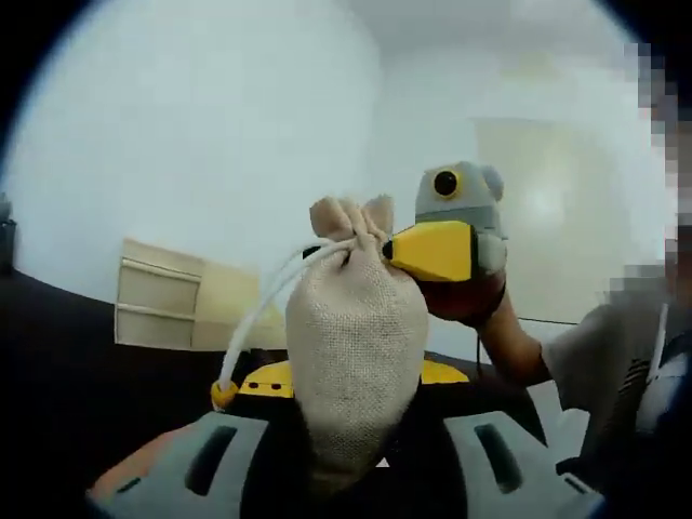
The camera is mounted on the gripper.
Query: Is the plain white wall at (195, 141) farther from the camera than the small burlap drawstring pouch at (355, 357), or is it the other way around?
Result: the plain white wall
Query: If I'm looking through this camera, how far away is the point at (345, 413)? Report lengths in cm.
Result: 6.8cm
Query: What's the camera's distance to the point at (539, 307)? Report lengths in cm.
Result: 50.6cm
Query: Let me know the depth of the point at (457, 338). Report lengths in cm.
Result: 62.8cm
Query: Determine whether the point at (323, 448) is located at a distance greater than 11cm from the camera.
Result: no
